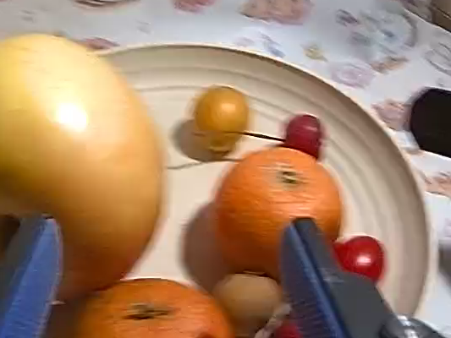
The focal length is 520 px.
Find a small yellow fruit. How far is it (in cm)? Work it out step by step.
Location: (221, 113)
Edges: (201, 137), (243, 95)
Apparent size = √((243 − 201)² + (137 − 95)²) = 59 px
Physical size ≈ 2.8 cm
Depth = focal length × physical size / apparent size = 520 × 2.8 / 59 = 24.7 cm
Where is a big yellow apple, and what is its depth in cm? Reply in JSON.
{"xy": [33, 128], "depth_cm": 14.0}
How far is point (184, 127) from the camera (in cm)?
25.3
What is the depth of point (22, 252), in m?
0.10
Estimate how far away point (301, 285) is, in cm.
9.6
